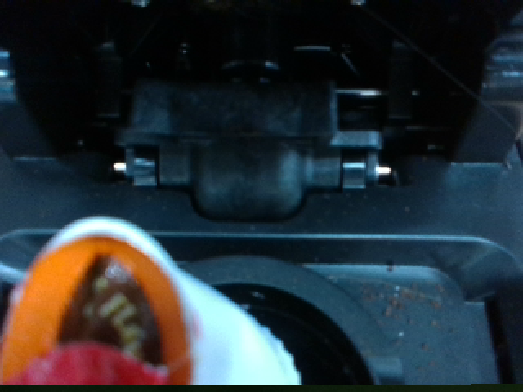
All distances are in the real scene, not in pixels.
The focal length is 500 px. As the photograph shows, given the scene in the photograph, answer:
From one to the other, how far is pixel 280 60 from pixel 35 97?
0.161 feet

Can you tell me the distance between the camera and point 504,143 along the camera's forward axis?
3.93 inches

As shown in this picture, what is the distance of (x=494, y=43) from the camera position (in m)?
0.08

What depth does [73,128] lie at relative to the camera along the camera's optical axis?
0.368 ft

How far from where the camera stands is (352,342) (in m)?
0.09

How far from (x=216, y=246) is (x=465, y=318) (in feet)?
0.16

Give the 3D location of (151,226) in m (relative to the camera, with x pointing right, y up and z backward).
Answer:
(-0.023, -0.006, -0.098)

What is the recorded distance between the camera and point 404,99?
4.42 inches

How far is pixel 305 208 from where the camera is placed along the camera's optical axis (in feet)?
0.33

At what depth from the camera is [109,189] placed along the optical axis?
10.3 centimetres

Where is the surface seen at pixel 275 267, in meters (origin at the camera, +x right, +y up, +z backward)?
(0.001, -0.014, -0.095)

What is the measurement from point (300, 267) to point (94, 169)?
4.8 cm

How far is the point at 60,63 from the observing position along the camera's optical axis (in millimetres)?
104

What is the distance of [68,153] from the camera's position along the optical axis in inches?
4.28

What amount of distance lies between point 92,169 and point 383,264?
64mm

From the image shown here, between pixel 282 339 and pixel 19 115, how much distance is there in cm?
6.7

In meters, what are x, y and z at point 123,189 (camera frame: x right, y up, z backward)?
(-0.030, 0.001, -0.103)
